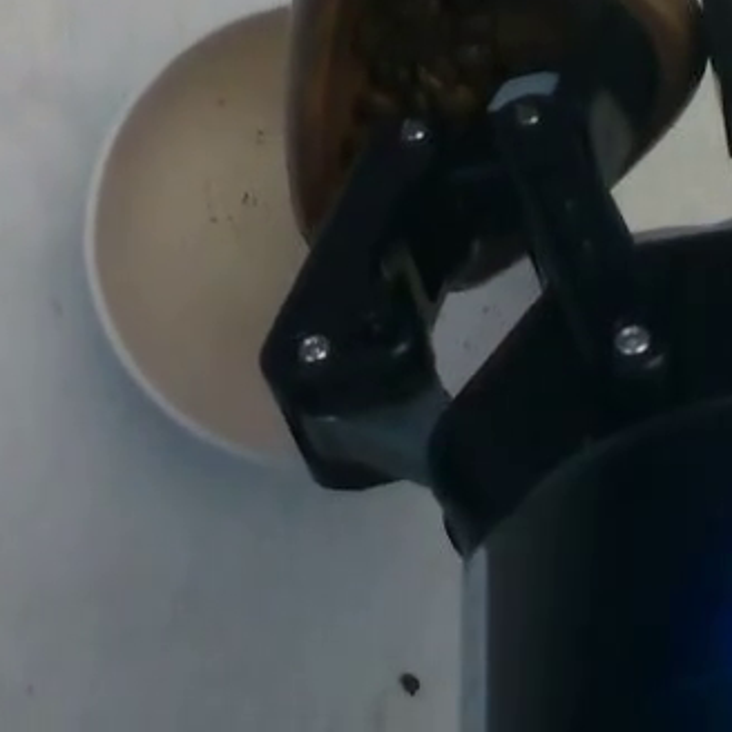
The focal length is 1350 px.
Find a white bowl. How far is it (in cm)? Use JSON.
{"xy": [190, 251], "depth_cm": 38.2}
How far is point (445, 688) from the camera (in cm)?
41.3
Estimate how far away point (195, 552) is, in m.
0.40
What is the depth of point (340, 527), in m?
0.41
